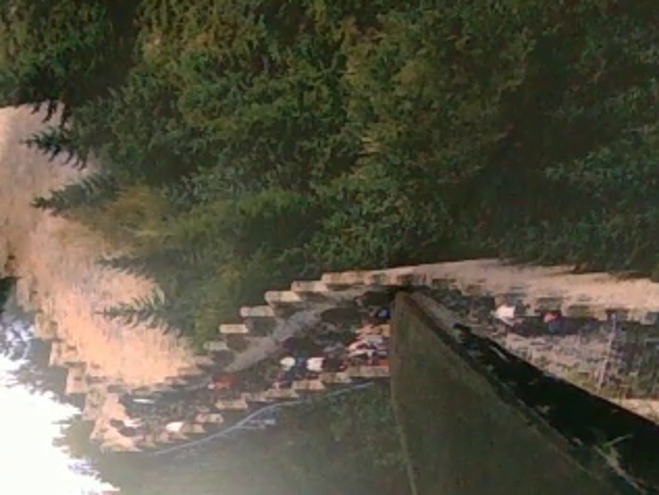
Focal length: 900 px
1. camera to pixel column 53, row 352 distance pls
15.1 centimetres.
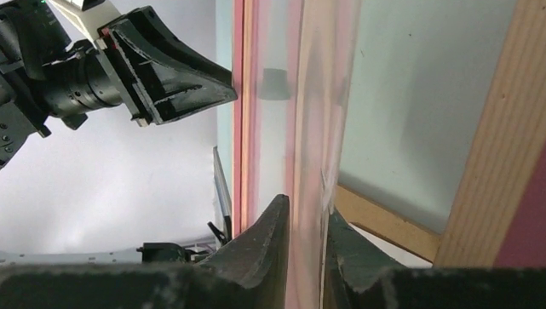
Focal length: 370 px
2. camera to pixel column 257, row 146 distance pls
38.9 centimetres.
